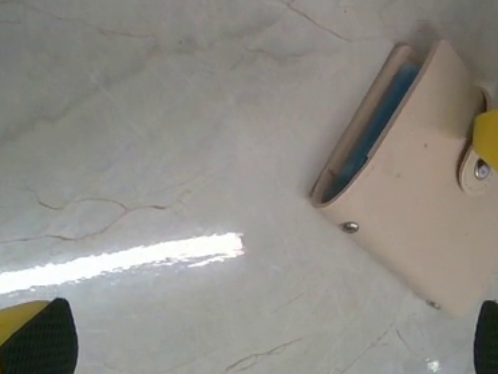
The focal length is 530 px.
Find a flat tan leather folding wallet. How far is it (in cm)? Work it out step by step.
Pixel: (439, 208)
Endpoints: (384, 263), (485, 92)
Apparent span = √((485 − 384)² + (263 − 92)²) = 199 px
Actual span ≈ 8.2 cm
Distance = focal length × actual span ÷ apparent span = 530 × 8.2 ÷ 199 = 21.8 cm
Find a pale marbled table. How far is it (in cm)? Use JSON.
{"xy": [119, 8], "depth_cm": 14.1}
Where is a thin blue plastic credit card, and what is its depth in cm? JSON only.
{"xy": [375, 123], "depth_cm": 20.1}
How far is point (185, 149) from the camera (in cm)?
15.9
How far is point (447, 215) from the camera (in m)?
0.21
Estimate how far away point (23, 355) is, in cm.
7.6
